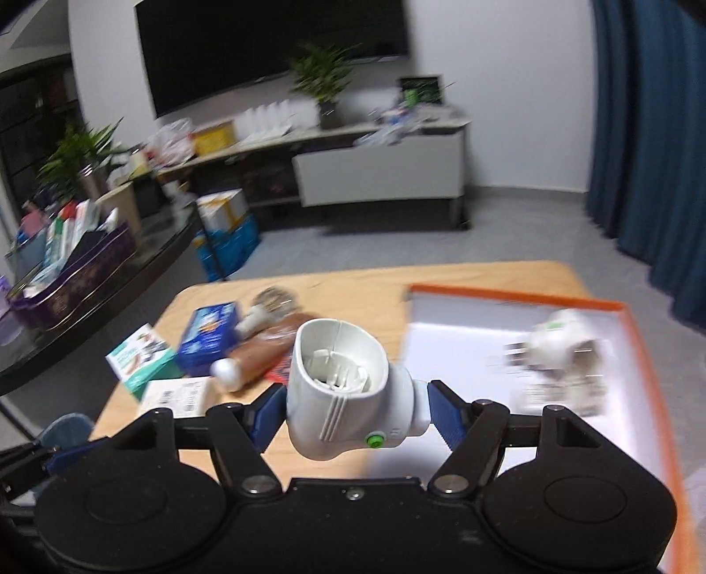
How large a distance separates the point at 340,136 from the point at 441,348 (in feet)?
3.63

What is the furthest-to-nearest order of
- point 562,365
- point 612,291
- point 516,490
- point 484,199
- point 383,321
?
point 484,199, point 612,291, point 383,321, point 562,365, point 516,490

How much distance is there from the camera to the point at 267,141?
1273mm

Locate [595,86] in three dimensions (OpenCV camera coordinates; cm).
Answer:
(109.6, -101.9, 92.5)

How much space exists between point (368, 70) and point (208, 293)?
1348 mm

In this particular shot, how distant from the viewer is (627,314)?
23.5cm

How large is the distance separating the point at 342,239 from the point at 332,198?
0.650 feet

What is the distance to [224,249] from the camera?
118.8 cm

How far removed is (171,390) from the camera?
273 mm

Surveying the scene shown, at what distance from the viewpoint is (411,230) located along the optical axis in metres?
1.34

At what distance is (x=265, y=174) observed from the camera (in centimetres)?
133.0

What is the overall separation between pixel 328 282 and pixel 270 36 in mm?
1435

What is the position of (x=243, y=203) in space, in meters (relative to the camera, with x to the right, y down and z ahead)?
(-0.487, -0.467, 1.332)

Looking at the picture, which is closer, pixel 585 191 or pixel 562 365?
pixel 562 365

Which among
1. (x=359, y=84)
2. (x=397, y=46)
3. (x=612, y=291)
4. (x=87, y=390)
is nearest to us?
(x=87, y=390)

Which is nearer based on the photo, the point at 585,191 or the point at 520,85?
the point at 520,85

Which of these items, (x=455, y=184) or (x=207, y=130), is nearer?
(x=455, y=184)

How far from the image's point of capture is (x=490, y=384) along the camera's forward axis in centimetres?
26.3

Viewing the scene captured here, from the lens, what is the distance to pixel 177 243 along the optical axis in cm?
50.8

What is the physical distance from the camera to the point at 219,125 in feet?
4.31

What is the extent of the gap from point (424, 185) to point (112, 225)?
99.7cm

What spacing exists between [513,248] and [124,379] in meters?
1.27

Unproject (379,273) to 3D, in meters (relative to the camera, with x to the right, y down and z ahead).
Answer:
(0.032, -0.046, 0.423)
